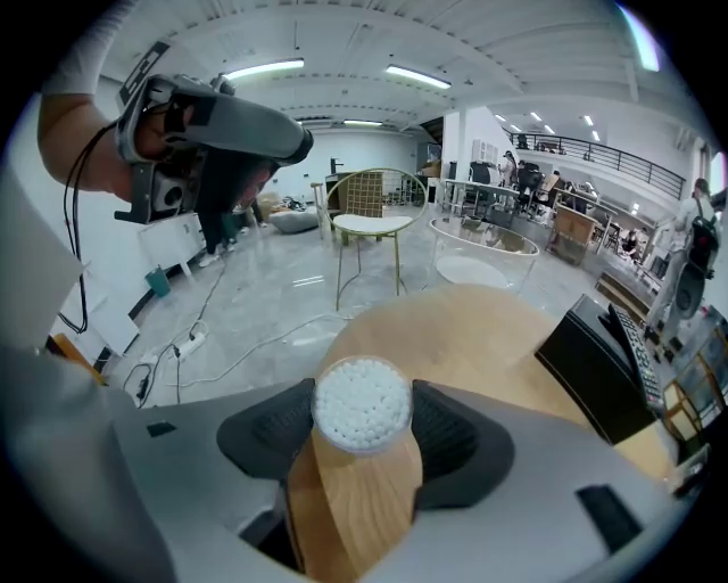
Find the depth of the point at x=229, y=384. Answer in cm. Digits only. 60.4
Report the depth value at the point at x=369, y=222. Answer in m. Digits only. 0.876
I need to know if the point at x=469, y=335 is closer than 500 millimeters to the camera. Yes.
